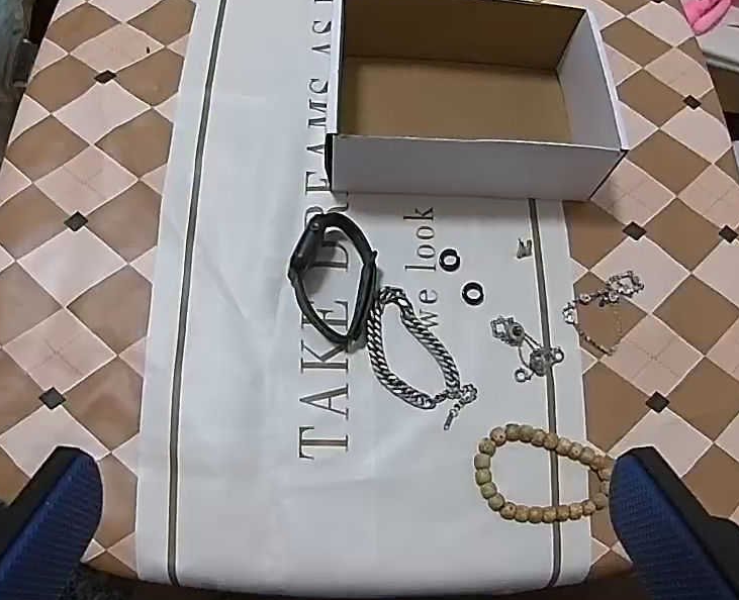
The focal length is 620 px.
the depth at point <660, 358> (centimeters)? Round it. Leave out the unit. 38
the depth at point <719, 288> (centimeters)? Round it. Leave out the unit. 40
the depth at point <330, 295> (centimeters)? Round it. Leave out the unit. 38
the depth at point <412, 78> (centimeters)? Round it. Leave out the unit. 44
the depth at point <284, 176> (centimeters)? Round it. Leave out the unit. 41
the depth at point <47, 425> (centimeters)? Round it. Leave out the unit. 34
